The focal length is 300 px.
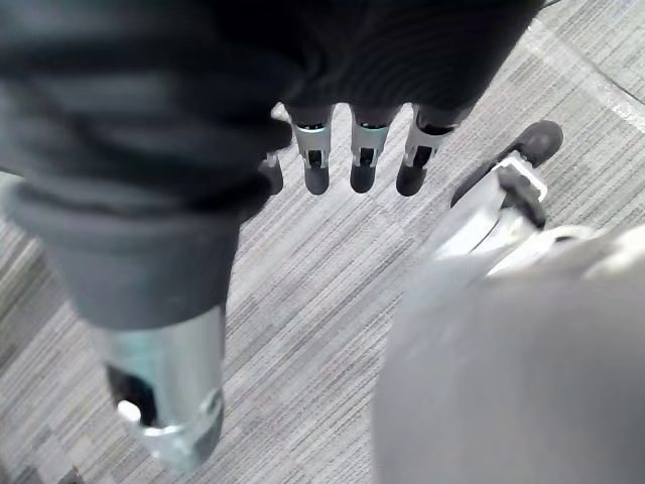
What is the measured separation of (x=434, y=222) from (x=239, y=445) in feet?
1.86

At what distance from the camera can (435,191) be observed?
55.1cm

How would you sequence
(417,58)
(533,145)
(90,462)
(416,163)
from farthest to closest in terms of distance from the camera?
(90,462) > (533,145) > (416,163) > (417,58)

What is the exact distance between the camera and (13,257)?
2.463 ft

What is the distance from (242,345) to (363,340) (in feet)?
0.79

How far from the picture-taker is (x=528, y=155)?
51.2 cm

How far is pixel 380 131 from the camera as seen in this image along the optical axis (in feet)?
0.45

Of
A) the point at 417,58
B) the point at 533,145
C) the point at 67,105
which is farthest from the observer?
the point at 533,145

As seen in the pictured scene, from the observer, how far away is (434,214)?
21.26 inches

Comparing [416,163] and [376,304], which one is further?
[376,304]

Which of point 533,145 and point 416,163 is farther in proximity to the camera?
point 533,145

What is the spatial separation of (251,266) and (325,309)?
0.17 metres

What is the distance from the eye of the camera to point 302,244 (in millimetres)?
591

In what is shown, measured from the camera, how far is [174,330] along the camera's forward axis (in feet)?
0.21

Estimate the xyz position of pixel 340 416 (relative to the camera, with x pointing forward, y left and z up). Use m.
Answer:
(0.557, -0.047, -0.299)

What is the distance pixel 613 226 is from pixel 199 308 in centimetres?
68.3

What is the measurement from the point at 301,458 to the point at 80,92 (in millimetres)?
665

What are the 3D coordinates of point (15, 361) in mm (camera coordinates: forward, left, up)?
(738, 738, -266)

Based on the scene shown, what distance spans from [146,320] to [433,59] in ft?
0.27

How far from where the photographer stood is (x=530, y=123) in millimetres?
538

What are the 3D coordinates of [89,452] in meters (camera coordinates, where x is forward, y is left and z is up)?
(0.676, 0.506, -0.447)

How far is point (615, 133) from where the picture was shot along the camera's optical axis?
51.2 cm

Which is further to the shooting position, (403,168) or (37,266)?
(37,266)
